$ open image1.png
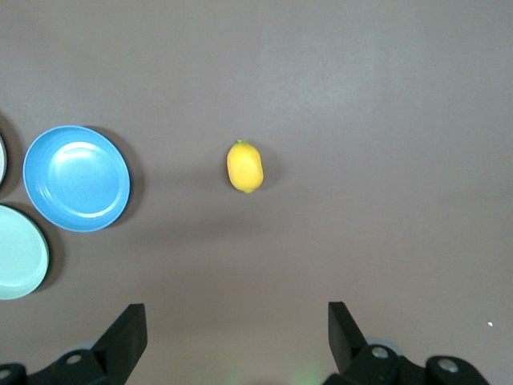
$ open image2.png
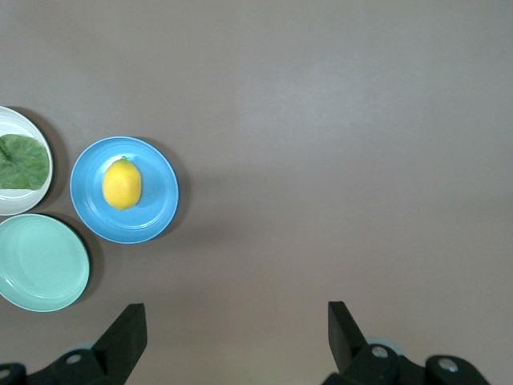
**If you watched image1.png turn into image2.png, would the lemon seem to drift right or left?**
left

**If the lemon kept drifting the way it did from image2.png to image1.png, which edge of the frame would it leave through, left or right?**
right

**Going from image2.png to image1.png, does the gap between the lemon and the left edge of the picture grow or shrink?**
grow

